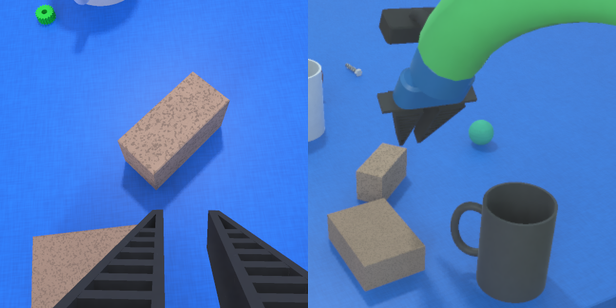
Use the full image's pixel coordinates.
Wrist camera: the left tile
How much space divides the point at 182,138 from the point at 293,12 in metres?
0.201

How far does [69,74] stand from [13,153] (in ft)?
0.300

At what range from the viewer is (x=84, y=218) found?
265 mm

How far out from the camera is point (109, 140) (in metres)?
0.288

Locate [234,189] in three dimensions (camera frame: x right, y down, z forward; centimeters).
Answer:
(6.6, 2.9, 26.8)

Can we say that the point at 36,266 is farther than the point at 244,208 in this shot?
No

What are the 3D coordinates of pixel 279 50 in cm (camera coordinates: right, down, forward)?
(12.1, -10.0, 31.3)

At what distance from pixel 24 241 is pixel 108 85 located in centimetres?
15.7

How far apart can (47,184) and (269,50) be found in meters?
0.241

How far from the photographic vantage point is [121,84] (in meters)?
0.308

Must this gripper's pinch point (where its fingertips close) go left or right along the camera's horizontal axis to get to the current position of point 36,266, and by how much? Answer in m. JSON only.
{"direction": "left", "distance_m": 0.092}

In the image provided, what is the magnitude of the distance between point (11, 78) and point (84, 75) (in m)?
0.073

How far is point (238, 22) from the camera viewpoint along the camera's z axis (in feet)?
1.070

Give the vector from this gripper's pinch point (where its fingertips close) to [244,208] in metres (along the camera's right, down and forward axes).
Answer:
(0.060, 0.013, 0.128)

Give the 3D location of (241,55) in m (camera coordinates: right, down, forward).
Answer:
(0.084, -0.095, 0.313)

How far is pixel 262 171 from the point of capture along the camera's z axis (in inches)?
10.70

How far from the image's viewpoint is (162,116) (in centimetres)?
24.2

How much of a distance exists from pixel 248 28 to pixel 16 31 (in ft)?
0.781

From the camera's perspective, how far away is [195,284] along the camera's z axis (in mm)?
244

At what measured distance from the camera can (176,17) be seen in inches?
13.09

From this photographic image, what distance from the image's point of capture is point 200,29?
326 mm
